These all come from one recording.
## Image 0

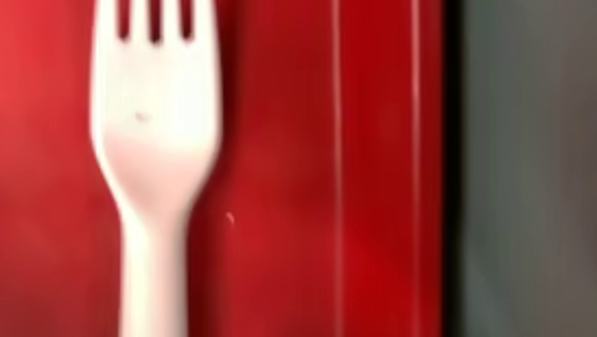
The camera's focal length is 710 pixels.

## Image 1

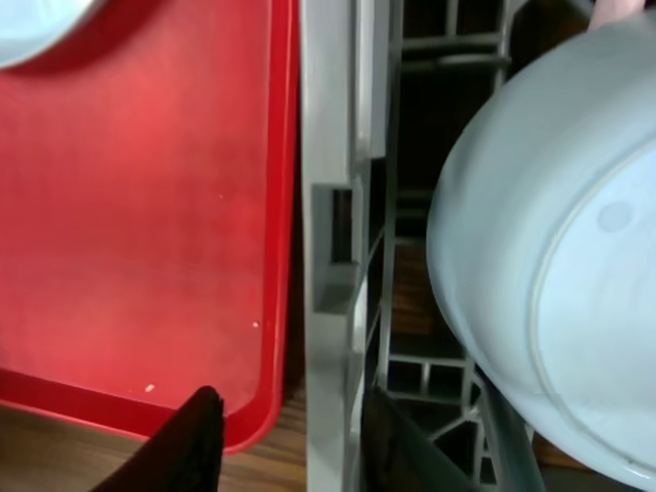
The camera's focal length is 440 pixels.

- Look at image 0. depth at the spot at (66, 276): 14 centimetres.
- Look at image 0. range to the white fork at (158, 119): 14 centimetres.
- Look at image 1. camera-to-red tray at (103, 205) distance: 21 centimetres.
